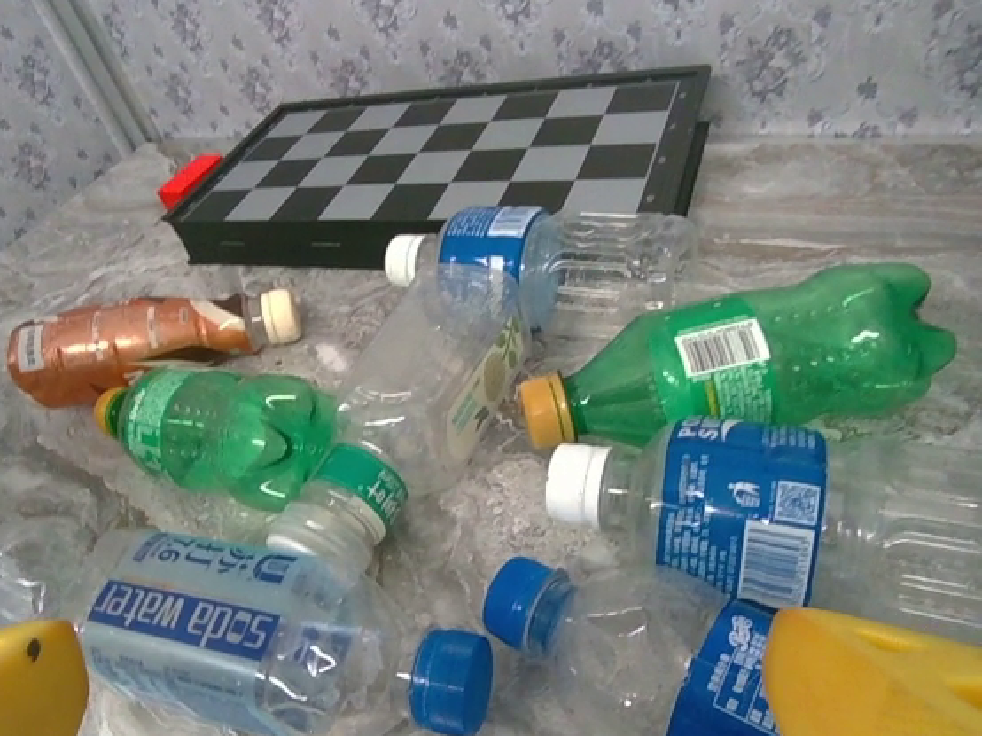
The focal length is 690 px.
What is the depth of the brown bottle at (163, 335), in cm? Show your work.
True size ~ 16.5 cm
Endpoints: (11, 376), (295, 300)
Apparent size = sqrt((295 - 11)**2 + (376 - 300)**2) = 294 px
Depth = focal length * true size / apparent size = 690 * 16.5 / 294 = 38.7 cm
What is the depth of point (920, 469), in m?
0.20
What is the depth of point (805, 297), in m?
0.27
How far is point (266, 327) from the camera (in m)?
0.41
